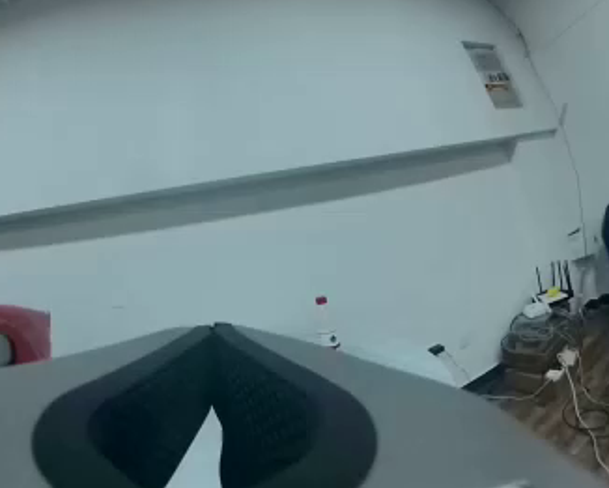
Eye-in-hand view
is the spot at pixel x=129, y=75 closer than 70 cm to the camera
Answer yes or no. No.
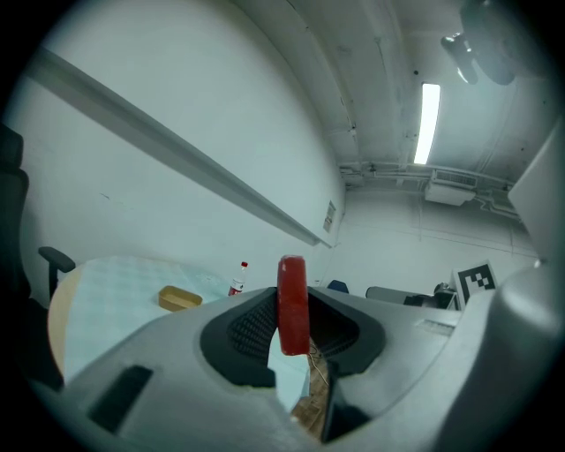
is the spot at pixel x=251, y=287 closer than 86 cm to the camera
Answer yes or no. No.
